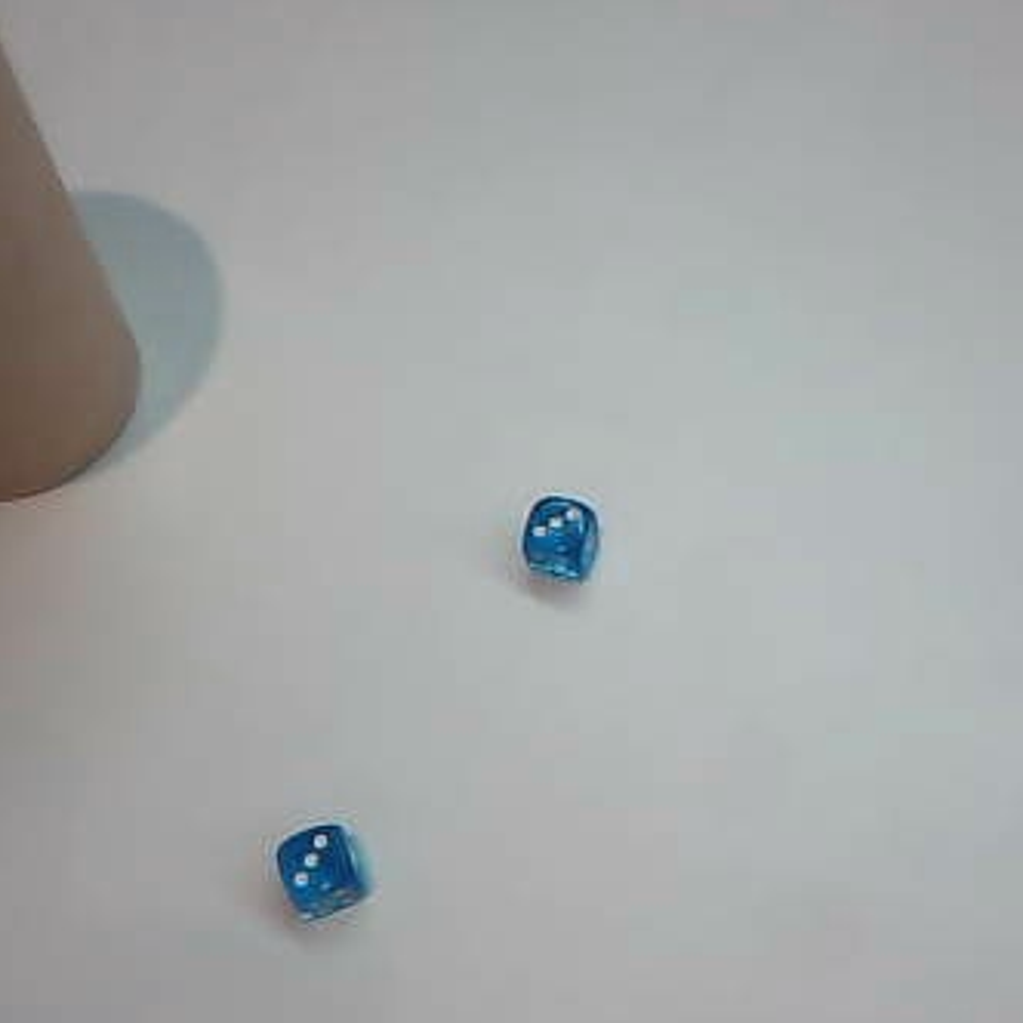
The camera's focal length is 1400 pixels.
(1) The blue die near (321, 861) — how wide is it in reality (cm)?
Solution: Somewhere near 1.3 cm.
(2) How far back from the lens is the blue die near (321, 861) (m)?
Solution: The blue die near (321, 861) sits about 0.232 m away.
